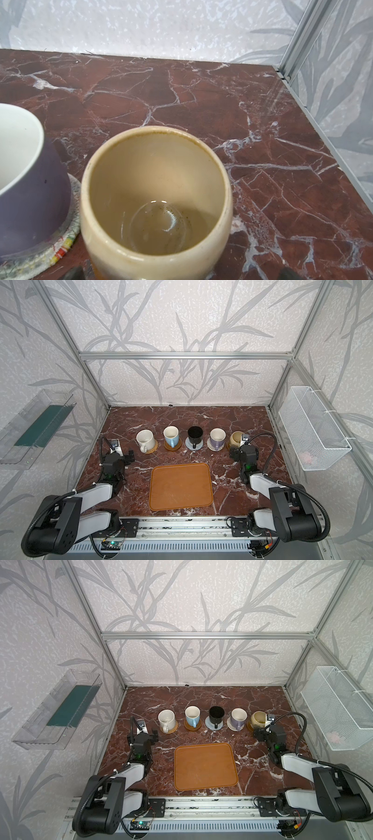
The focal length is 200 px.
In this picture, the cream cup at (x=157, y=193) is left of the gripper or right? -> left
What distance is the cream cup at (x=157, y=193) from the camera at? I need it in cm. -> 18.7
